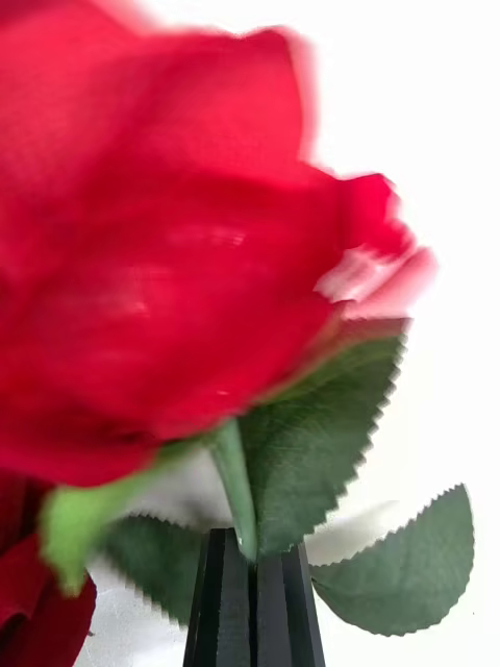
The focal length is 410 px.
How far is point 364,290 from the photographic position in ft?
0.340

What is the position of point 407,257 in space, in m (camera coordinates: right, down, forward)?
(0.042, -0.020, 0.105)

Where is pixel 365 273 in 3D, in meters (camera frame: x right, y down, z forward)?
(0.030, -0.015, 0.103)

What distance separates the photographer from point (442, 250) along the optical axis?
4.43 inches

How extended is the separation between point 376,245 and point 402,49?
57 mm

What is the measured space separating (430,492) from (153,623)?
0.085 m

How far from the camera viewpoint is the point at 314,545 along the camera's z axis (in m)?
0.107

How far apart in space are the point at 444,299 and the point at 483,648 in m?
0.098

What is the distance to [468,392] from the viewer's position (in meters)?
0.115

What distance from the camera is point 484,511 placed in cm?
11.5

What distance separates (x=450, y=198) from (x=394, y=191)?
0.056 feet

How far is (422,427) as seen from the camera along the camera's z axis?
11.5 centimetres

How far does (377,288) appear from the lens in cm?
10.4

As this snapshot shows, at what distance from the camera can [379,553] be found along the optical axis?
0.106 metres

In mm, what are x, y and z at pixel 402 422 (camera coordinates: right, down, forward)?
(44, 24, 114)

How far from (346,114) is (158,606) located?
14.0cm

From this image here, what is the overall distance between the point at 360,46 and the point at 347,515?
0.126 meters

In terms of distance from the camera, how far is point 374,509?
0.349 ft
